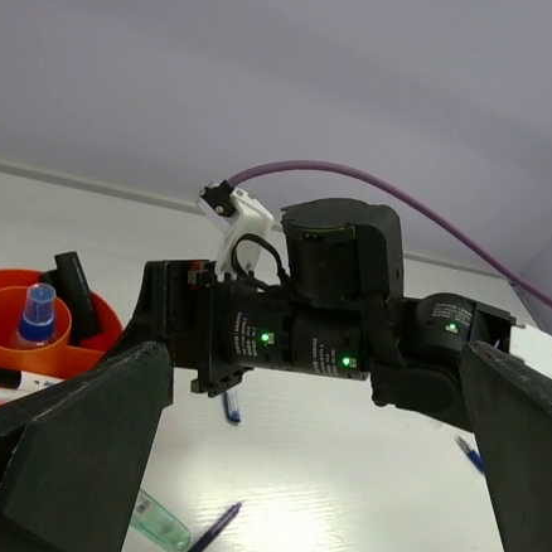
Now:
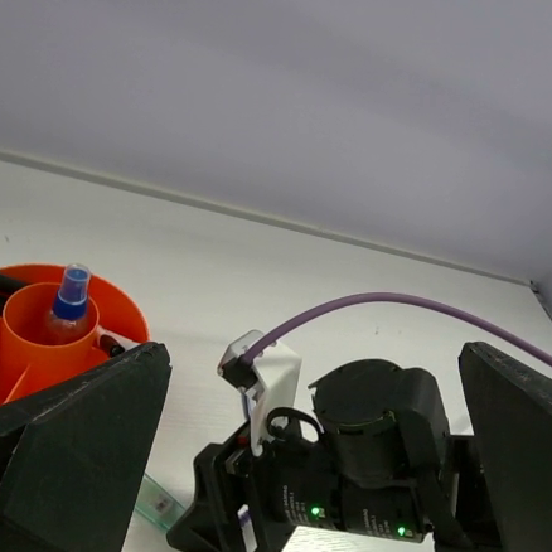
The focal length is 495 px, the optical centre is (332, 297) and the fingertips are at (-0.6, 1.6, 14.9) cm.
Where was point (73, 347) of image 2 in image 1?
[49, 349]
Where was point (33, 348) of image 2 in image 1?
[6, 353]
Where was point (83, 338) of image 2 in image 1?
[58, 340]
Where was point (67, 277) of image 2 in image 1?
[30, 299]
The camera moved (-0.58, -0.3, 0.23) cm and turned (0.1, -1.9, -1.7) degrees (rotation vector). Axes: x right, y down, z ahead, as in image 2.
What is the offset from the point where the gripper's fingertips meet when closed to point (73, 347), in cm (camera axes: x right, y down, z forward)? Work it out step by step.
Match in image 1: (49, 349)
Lens distortion: small
Corrected for the turn = (49, 349) rotated by (-0.1, 1.9, 1.7) degrees = (69, 341)
Shift in y = 341 - 347 = -6 px, too small to triangulate
Depth ≈ 34.7 cm
Right of the camera = (x - centre x) * depth / focal length = (73 - 332) * 34.7 / 495 = -18.2 cm
Down from the camera = (y - centre y) * depth / focal length = (347 - 297) * 34.7 / 495 = 3.5 cm
Offset = (right, down, depth) - fingertips = (-18.2, 3.5, 34.7) - (-0.6, 1.6, 14.9) = (-17.6, 1.9, 19.8) cm
Between the fingers? no
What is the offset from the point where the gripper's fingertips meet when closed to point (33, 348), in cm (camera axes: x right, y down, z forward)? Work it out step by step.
Match in image 1: (6, 353)
Lens distortion: small
Corrected for the turn = (6, 353) rotated by (-0.1, 1.9, 1.7) degrees = (27, 343)
Shift in x = 27 - 33 = -6 px, too small to triangulate
Depth ≈ 33.2 cm
Right of the camera ≈ -20.3 cm
Down from the camera ≈ 3.5 cm
Offset = (right, down, depth) - fingertips = (-20.3, 3.5, 33.2) - (-0.6, 1.6, 14.9) = (-19.7, 1.9, 18.3) cm
Between the fingers? no
